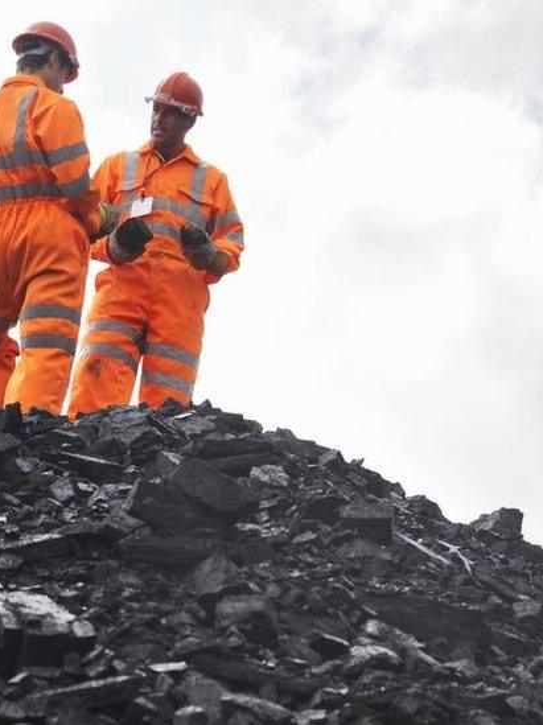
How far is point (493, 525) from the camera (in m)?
7.676
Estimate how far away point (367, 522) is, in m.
5.914
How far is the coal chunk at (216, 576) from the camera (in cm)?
503.5
